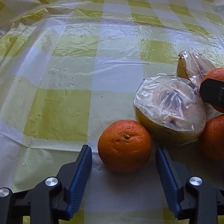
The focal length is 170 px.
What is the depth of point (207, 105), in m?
0.14
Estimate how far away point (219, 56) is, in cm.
25.5
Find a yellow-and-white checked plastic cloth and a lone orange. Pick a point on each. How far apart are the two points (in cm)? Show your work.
Yellow-and-white checked plastic cloth: at (59, 91), depth ≈ 15.9 cm
Lone orange: at (124, 145), depth ≈ 10.3 cm
Difference in the image plane ≈ 7.6 cm
Depth difference = 15.9 - 10.3 = 5.6 cm
Total distance = √(difference in the image plane² + depth difference²) = √(7.6² + 5.6²) = 9.4 cm
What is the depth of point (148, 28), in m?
0.27
